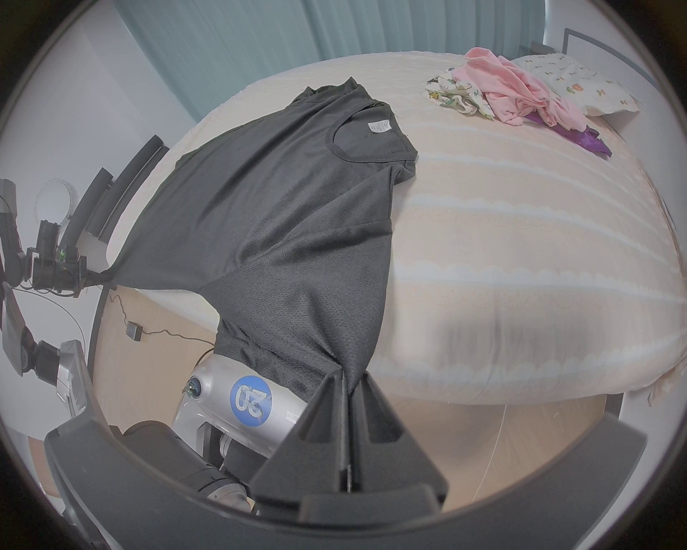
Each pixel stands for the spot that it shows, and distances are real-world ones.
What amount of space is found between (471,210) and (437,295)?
0.311 ft

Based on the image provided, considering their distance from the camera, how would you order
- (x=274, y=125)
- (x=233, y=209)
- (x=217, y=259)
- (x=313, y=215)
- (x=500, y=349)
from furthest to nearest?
(x=274, y=125) → (x=233, y=209) → (x=217, y=259) → (x=313, y=215) → (x=500, y=349)

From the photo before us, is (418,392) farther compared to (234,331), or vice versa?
(234,331)

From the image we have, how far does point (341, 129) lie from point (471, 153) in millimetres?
190

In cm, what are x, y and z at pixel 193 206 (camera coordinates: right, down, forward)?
(-24.7, -11.4, 24.3)

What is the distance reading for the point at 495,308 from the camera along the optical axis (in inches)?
4.54

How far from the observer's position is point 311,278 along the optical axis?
139 millimetres

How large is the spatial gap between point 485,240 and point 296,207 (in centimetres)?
18.2

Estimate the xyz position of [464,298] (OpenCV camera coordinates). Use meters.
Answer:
(0.091, 0.017, 0.124)

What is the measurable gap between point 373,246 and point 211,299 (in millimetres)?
168

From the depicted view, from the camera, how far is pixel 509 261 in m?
0.124

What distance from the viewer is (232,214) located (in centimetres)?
21.0

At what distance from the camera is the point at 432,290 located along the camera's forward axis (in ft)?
0.431

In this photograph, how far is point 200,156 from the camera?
0.325 meters

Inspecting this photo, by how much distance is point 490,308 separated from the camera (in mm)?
116

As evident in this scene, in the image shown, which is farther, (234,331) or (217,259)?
(217,259)

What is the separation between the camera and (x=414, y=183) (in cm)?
17.5

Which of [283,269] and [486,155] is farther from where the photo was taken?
[486,155]

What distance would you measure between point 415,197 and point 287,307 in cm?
15.4

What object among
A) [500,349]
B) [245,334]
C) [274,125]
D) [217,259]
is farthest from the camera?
[274,125]

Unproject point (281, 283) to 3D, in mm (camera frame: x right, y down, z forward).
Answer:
(-49, 6, 143)

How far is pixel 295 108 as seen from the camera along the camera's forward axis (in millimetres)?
306
